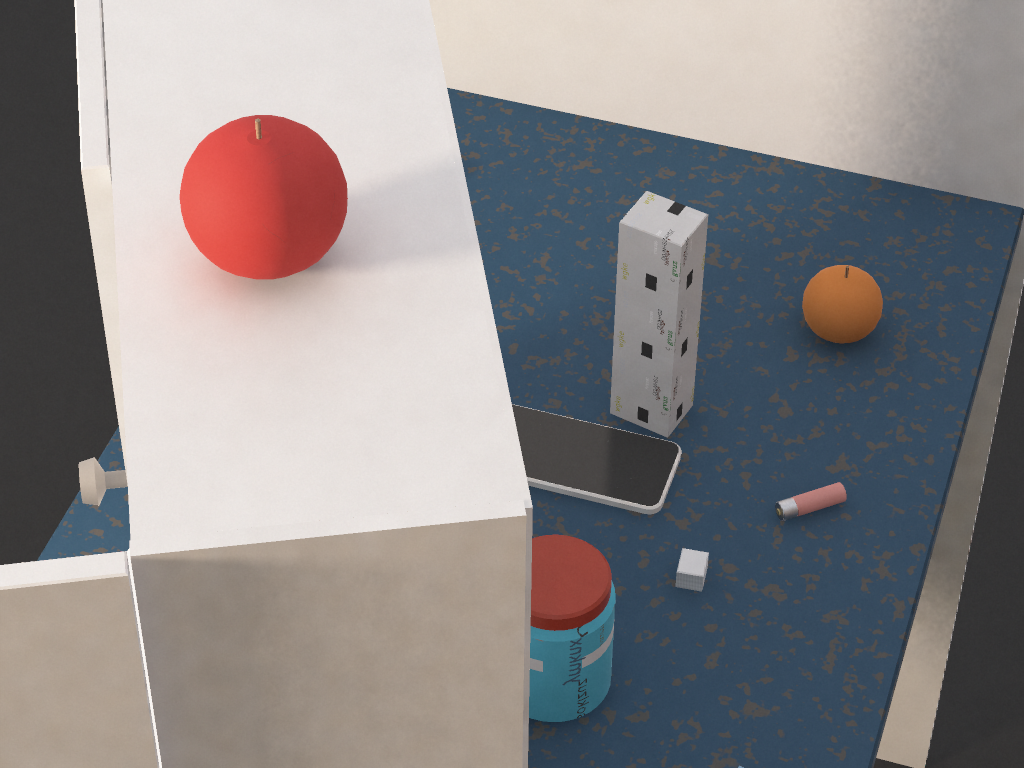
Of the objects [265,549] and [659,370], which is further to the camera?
[659,370]

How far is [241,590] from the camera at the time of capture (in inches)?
43.37

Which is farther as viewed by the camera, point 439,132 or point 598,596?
point 598,596

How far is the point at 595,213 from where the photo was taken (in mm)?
2019

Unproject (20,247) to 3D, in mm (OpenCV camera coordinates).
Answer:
(-602, -167, 3100)

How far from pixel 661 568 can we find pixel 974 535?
1.100 metres

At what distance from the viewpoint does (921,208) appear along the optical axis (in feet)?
6.646

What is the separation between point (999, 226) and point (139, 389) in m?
1.035

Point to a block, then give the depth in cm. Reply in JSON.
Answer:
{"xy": [692, 569], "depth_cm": 173.1}

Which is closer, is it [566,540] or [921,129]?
[566,540]

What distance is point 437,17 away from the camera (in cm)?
208.3

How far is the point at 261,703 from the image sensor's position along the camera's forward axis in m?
1.159

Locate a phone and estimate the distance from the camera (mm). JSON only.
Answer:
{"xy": [595, 461], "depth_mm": 1814}

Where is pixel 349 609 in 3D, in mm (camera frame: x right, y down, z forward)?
(-72, 100, 1121)

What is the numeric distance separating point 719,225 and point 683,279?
0.279 meters

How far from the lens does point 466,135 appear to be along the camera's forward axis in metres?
2.087

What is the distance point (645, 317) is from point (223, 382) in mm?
664

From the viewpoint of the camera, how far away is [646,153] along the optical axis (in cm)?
207.2

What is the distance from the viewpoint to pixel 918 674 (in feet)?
8.050
